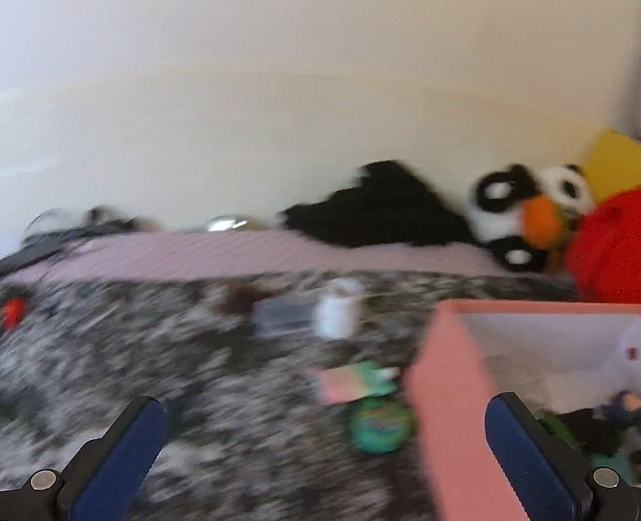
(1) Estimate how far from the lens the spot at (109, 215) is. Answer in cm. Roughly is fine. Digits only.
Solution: 73
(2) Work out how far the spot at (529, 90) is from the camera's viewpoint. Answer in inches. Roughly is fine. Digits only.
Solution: 27
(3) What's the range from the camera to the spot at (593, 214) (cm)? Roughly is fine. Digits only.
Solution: 50
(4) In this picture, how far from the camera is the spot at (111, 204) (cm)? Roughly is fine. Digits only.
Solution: 72
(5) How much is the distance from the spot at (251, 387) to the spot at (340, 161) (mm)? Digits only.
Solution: 516
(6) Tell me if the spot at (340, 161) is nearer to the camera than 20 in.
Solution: no
